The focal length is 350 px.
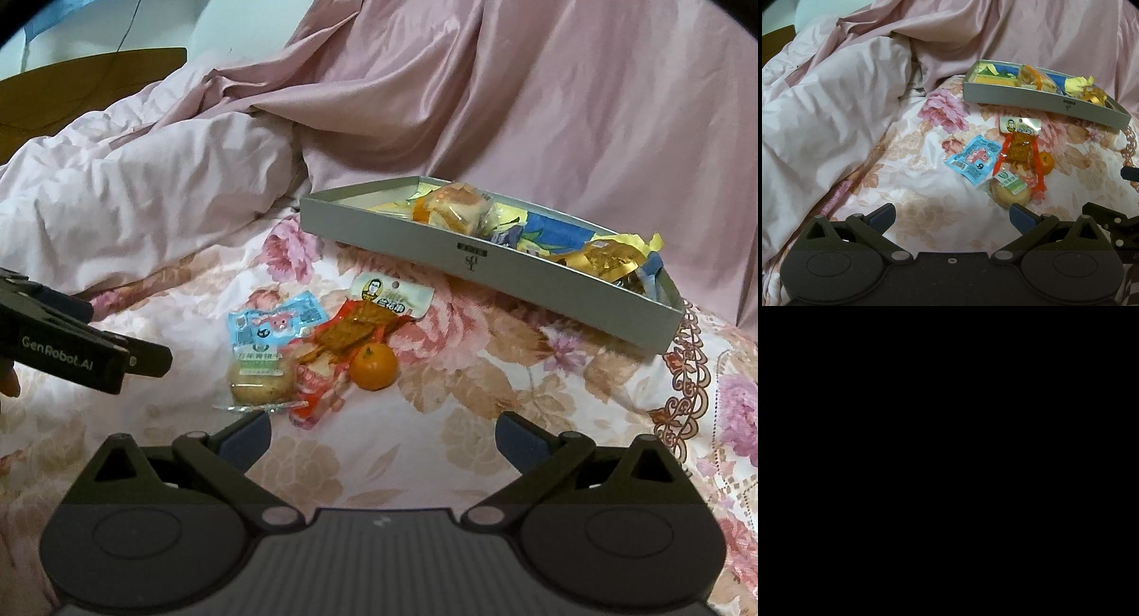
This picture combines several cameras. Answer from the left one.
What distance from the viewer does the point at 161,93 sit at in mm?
524

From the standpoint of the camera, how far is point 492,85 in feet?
1.34

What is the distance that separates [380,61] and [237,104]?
23.9 cm

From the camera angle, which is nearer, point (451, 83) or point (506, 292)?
point (506, 292)

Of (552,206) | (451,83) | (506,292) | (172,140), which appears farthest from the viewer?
(552,206)

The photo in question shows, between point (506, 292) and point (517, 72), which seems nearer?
point (506, 292)

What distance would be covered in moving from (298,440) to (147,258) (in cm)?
27.5

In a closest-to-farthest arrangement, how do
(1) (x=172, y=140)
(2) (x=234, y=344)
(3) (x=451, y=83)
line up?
(2) (x=234, y=344)
(1) (x=172, y=140)
(3) (x=451, y=83)

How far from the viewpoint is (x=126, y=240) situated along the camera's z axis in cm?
29.2

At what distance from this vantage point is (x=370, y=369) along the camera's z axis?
9.80 inches

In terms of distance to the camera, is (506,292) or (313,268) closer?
(506,292)

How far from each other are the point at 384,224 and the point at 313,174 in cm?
25.1

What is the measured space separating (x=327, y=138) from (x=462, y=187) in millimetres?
250

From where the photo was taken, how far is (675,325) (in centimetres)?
17.6

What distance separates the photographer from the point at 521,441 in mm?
103

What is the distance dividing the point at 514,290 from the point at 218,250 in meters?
0.35

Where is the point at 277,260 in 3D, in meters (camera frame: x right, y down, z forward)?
(-0.119, -0.077, 0.374)

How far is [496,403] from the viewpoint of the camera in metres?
0.25

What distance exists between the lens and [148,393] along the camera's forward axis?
0.708ft

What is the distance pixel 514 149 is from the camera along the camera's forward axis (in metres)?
0.50

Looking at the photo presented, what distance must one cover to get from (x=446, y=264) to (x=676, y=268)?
0.47m

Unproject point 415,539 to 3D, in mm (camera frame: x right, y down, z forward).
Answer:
(5, 34, 50)

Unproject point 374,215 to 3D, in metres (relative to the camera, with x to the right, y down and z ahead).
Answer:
(-0.007, -0.092, 0.277)
